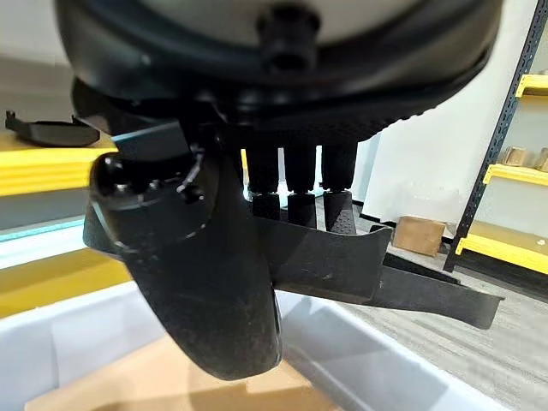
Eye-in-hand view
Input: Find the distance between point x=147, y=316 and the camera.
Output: I'd estimate 331 mm.
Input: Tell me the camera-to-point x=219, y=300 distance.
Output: Somewhere near 73 mm.
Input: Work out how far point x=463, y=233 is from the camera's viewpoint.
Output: Roughly 1189 mm.
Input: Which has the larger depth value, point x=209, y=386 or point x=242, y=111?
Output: The farther one is point x=209, y=386.
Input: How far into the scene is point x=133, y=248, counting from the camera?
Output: Maybe 62 mm.
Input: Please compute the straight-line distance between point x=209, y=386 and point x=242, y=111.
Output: Approximately 298 mm.
